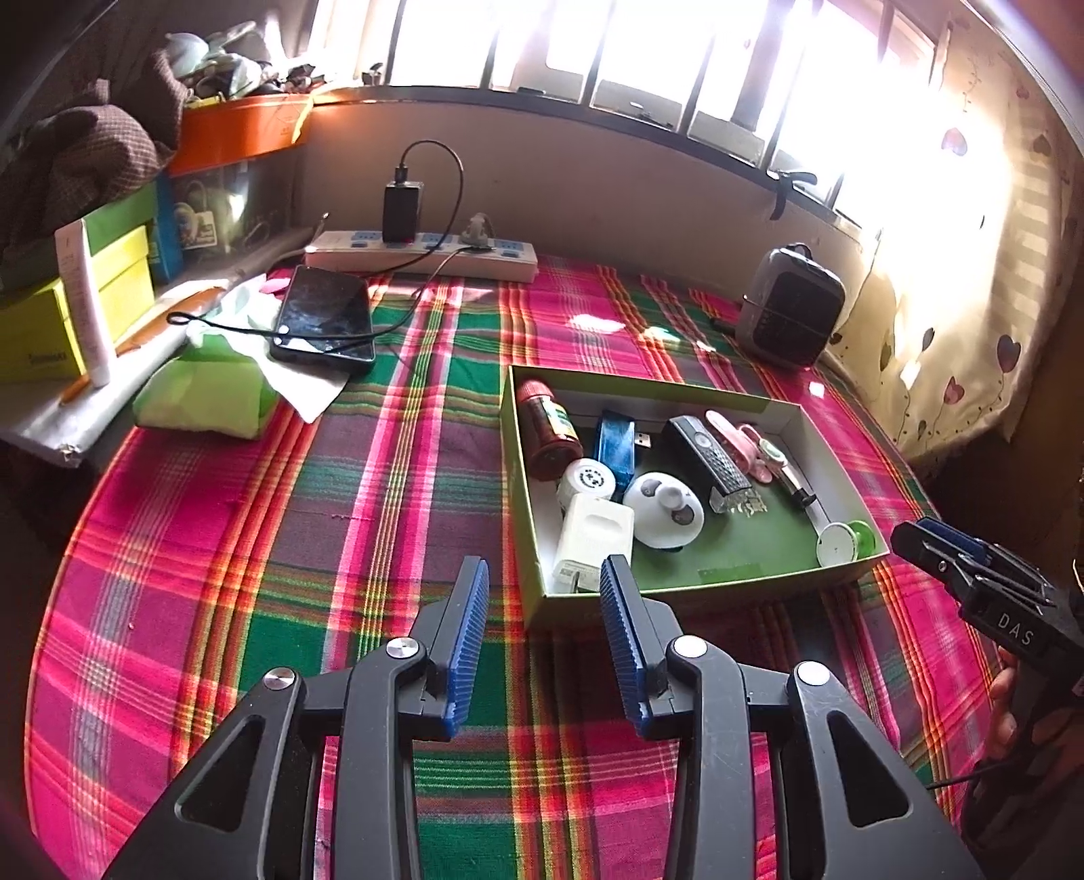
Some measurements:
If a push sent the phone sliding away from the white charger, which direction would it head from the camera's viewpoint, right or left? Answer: Left.
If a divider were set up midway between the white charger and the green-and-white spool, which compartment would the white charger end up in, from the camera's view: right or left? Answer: Left.
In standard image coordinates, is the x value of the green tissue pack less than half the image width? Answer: Yes.
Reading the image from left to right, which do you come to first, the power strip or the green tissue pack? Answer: The green tissue pack.
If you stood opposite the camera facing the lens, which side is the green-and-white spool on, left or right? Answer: Left.
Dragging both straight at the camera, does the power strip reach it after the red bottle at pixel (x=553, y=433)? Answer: Yes.
